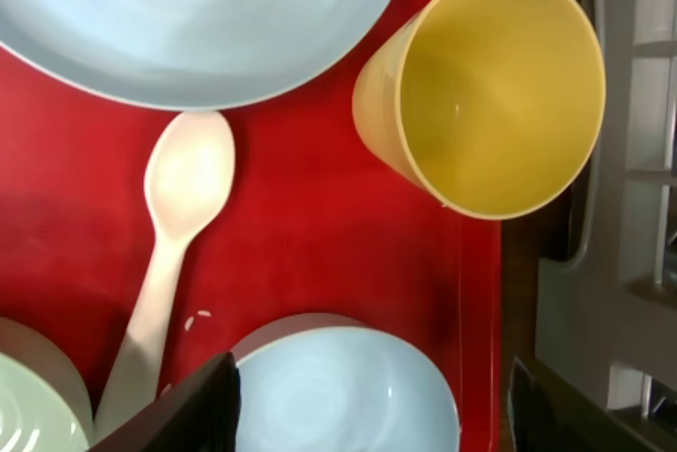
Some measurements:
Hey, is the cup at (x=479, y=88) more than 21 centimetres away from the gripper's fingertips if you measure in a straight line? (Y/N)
N

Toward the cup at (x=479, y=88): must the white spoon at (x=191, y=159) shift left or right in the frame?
right

